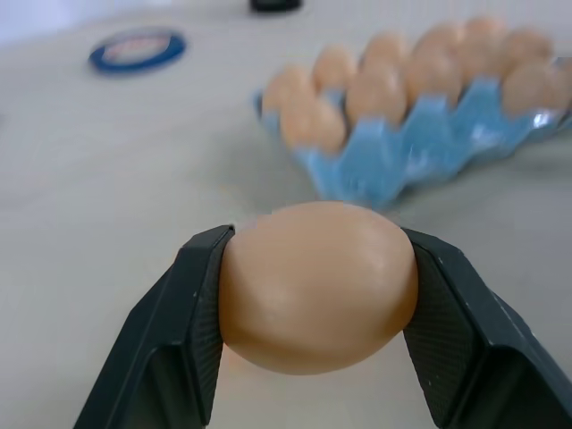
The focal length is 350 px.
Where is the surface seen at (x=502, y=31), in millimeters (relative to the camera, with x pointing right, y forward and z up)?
(159, 253, 134)

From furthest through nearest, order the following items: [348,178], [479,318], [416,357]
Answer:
[348,178] > [416,357] > [479,318]

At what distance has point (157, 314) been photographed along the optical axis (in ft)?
0.209

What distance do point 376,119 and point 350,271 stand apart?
17.0 cm

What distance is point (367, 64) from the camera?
0.243m

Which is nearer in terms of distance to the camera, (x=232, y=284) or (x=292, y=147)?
(x=232, y=284)

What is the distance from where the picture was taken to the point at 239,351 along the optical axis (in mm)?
80

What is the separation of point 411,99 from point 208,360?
22.3 cm

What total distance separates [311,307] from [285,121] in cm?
17.1

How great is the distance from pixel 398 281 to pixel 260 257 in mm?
31

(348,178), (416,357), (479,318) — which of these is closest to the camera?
(479,318)

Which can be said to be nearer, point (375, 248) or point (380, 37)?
point (375, 248)

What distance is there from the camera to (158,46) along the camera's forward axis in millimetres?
434

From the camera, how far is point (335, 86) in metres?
0.248

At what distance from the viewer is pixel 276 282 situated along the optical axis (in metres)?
0.076

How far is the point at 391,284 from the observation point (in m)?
0.077

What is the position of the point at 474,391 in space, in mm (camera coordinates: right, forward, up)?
(34, 62, -32)

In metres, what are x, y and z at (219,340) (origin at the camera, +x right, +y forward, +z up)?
(-0.015, 0.079, -0.028)

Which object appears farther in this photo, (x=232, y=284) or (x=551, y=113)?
(x=551, y=113)

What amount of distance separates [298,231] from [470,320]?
0.132 ft

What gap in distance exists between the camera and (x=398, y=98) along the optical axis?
0.230 m

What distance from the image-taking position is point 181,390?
0.063 meters
